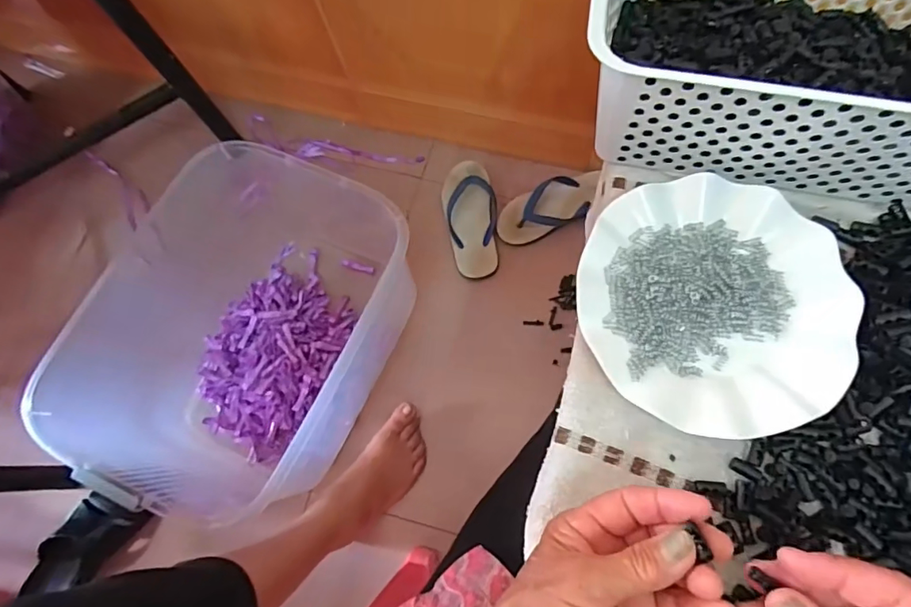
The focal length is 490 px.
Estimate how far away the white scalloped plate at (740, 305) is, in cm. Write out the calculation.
Endpoints: (576, 305), (863, 305)
Physical span ~ 20.1 cm
Span in the image = 863 - 576 = 287 px
Depth = focal length * physical span / span in the image = 490 * 20.1 / 287 = 34.3 cm
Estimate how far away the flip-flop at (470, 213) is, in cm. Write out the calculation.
Endpoints: (459, 163), (486, 277)
Physical span ~ 22.1 cm
Span in the image = sqrt((486 - 459)**2 + (277 - 163)**2) = 117 px
Depth = focal length * physical span / span in the image = 490 * 22.1 / 117 = 92.6 cm
